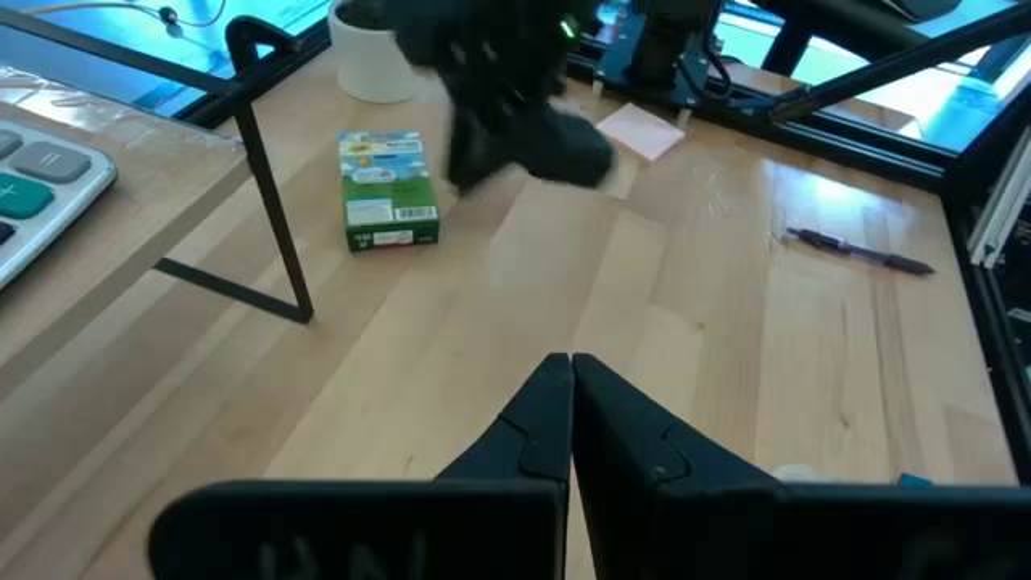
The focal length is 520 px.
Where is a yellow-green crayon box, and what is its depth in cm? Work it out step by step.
Pixel: (392, 215)
Endpoints: (344, 192), (430, 186)
Apparent size = sqrt((430 - 344)**2 + (192 - 186)**2) = 86 px
Actual size ~ 7.0 cm
Distance = focal length * actual size / apparent size = 520 * 7.0 / 86 = 42.3 cm
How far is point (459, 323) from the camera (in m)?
0.39
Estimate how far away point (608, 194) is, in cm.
50.5
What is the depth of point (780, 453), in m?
0.35
